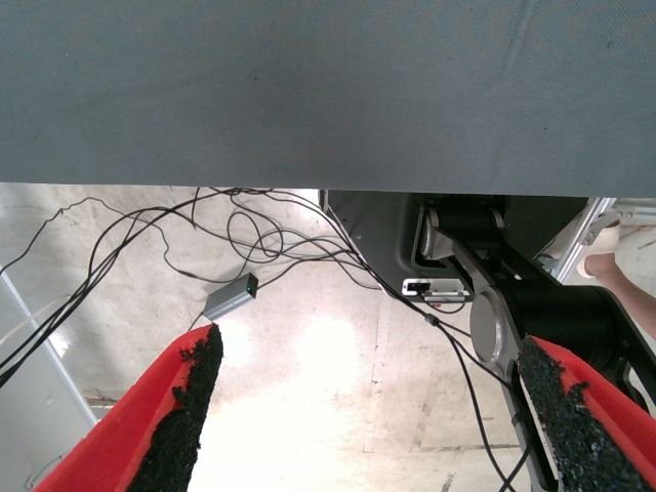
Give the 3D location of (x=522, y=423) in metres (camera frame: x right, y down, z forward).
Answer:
(0.222, 0.206, 0.468)

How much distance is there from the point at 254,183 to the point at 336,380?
5.783ft

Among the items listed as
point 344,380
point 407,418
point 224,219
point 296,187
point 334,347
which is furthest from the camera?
point 407,418

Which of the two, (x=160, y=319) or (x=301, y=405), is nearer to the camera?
(x=160, y=319)

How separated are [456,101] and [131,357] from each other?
1.87 meters

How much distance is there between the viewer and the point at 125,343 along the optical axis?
1669 millimetres

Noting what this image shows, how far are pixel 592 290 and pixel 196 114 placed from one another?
0.57 meters

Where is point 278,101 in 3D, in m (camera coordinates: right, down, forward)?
(-0.029, -0.075, 0.201)

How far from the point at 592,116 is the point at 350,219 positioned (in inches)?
28.62

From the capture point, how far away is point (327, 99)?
0.20 metres

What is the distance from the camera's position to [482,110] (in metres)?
0.21

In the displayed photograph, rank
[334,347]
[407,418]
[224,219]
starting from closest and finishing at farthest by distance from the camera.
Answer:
[224,219] < [334,347] < [407,418]

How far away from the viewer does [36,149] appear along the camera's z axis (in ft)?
0.69

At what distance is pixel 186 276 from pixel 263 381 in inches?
27.43

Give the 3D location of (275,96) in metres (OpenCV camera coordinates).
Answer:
(-0.030, -0.077, 0.199)

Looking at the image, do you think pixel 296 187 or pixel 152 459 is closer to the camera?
pixel 152 459

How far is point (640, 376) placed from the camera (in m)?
0.47

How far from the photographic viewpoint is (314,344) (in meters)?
1.70

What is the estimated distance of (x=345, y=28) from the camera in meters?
0.18

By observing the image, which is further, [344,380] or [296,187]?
[344,380]

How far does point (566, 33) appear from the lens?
18.8 centimetres

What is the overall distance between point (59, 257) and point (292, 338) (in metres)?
0.91

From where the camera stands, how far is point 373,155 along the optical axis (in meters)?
0.22
